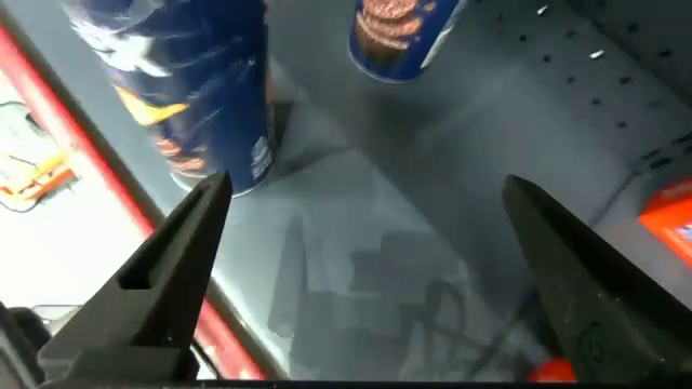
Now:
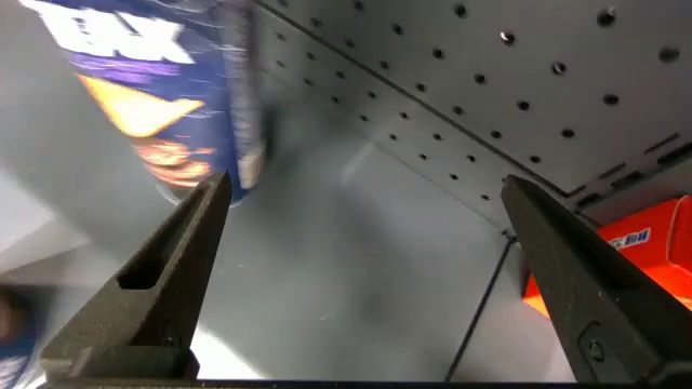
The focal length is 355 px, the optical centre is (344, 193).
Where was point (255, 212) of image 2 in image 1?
[413, 90]
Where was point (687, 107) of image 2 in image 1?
out of view
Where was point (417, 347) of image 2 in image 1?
hidden
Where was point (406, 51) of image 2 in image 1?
out of view
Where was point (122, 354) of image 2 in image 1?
on the gripper
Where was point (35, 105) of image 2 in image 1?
out of view
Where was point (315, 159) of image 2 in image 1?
[465, 61]
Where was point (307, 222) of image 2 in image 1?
[454, 107]
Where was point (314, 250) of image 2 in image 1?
[458, 129]
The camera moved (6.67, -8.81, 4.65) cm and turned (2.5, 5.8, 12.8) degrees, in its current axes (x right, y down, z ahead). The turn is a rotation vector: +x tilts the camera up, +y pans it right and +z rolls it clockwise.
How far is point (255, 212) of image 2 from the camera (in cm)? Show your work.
In image 1: (413, 90)
Lens distortion: small
With the camera's turn undone = (413, 90) rotated by (-2.5, -5.8, -12.8) degrees = (354, 99)
Disparity in y = 99 - 212 = -113 px
Pixels from centre = 99 - 193 = -94 px
Depth = (focal length * move down - pixels from centre * move ahead) / disparity = (355 * (-8.81) - (-94) * 4.65) / (-113) = (-3127.55 - (-437.1)) / (-113) = -2690.45 / (-113) = 23.8 cm
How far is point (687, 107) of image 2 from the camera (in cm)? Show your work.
In image 1: out of view, so can't triangulate
Depth ~ 14.5 cm
